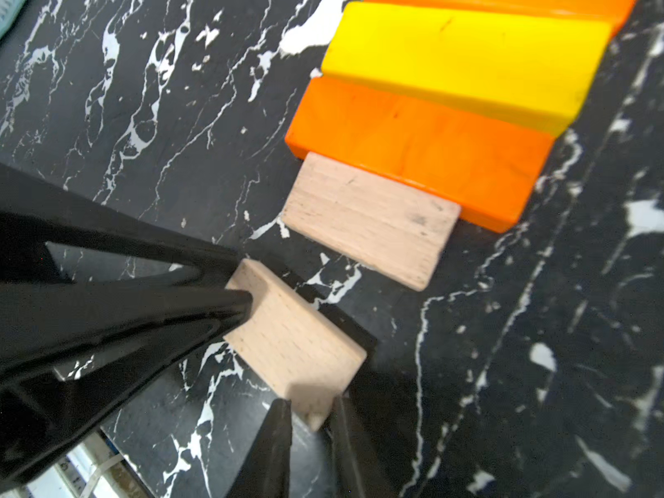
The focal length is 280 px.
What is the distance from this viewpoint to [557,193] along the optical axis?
10.2 cm

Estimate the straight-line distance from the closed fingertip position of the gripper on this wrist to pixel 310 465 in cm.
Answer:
2.8

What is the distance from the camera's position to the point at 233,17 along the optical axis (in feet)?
0.510

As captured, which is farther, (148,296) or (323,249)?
(323,249)

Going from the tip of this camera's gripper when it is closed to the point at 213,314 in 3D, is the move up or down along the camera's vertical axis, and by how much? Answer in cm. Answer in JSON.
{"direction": "up", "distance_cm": 3.1}

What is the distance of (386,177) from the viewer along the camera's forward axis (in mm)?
104

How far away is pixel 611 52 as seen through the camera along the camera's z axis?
0.346ft

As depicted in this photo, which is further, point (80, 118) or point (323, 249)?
point (80, 118)

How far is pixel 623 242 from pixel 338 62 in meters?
0.115

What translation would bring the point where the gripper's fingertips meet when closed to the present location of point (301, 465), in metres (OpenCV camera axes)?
(-0.006, 0.026, 0.012)

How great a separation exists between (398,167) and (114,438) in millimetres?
175

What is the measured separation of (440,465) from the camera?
0.096 m

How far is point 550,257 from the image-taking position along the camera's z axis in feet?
0.325

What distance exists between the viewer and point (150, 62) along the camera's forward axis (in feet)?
0.548

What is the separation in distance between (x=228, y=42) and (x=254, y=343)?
15.2 cm

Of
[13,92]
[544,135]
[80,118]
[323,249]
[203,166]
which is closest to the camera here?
[544,135]

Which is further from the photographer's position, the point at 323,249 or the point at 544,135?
the point at 323,249

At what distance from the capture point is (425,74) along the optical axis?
107mm

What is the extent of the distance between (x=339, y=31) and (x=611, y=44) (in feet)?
0.319

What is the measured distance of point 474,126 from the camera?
99mm

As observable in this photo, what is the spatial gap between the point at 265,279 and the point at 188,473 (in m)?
0.089

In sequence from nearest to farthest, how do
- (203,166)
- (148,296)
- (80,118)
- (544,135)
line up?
(148,296) → (544,135) → (203,166) → (80,118)

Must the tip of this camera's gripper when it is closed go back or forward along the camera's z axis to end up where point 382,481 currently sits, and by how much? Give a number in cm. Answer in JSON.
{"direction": "back", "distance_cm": 3.2}

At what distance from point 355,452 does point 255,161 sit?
0.118 meters

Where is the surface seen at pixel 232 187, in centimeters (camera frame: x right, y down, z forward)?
(-5.0, -2.9, 13.6)

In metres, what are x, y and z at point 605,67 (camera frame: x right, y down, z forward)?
(0.095, -0.059, 0.105)

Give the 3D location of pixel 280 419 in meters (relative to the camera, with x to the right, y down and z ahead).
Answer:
(-0.015, 0.046, 0.079)
